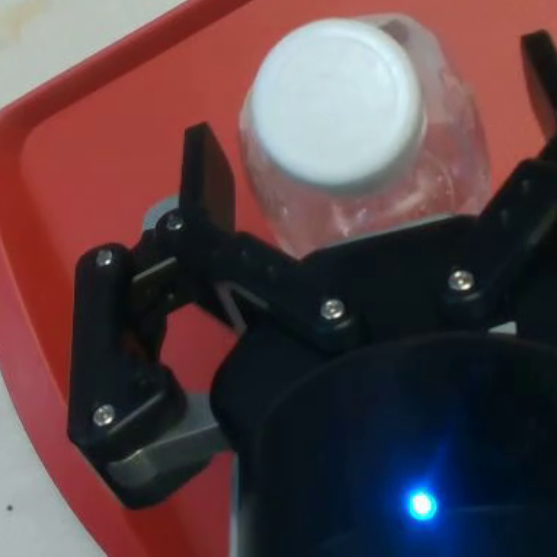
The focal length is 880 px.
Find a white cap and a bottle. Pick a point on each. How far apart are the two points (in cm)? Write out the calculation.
White cap: pixel (335, 109), depth ≈ 16.5 cm
Bottle: pixel (364, 135), depth ≈ 16.4 cm
Gap in the image plane ≈ 0.7 cm
Depth gap = 16.5 − 16.4 = 0.1 cm
Total distance = √(gap in the image plane² + depth gap²) = √(0.7² + 0.1²) = 0.7 cm
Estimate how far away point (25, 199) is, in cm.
41.5
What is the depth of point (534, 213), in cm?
14.8
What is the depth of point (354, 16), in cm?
39.2
